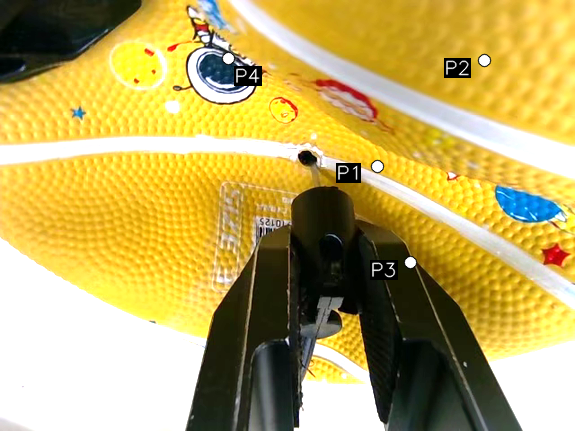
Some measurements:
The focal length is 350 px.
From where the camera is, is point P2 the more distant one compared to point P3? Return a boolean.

false

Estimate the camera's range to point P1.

10.0 centimeters

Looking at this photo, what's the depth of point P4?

9.3 centimeters

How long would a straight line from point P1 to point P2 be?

5.0 centimeters

